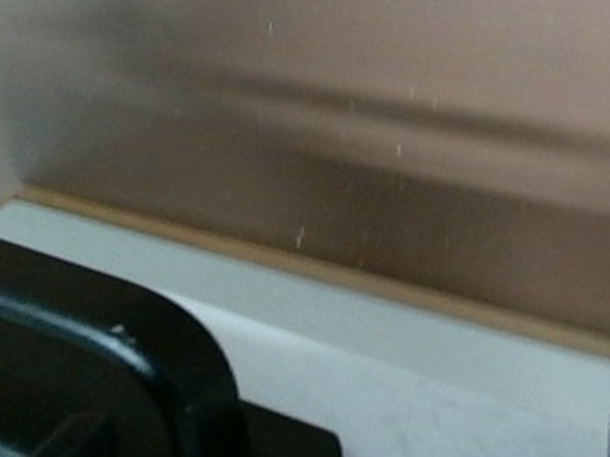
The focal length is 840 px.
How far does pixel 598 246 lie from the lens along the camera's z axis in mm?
265

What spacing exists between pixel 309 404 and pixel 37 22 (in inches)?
9.03

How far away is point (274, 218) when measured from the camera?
0.34 meters

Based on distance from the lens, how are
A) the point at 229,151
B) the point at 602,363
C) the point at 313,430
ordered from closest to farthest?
the point at 313,430
the point at 602,363
the point at 229,151

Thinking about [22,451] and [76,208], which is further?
[76,208]

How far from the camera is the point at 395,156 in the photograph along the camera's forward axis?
11.36 inches

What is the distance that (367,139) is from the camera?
0.956 feet

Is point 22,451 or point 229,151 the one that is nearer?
point 22,451

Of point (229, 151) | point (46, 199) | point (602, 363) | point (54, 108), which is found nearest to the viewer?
point (602, 363)

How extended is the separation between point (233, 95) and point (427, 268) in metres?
0.10

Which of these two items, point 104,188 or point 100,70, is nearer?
point 100,70

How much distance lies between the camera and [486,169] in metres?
0.27

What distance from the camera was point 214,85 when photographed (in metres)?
0.32

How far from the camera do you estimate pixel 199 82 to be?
0.32 m

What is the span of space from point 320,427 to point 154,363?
0.137 ft

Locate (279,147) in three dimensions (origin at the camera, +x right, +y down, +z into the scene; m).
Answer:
(-0.009, -0.031, 0.316)

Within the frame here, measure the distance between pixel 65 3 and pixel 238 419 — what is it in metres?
0.23

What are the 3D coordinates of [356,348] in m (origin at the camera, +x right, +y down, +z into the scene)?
(0.018, 0.040, 0.292)

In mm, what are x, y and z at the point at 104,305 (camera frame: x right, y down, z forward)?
(-34, 13, 153)

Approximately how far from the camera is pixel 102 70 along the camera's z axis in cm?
34.3

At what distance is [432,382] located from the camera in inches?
7.44

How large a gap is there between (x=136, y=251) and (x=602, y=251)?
18.9 cm

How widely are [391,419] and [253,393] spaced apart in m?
0.03
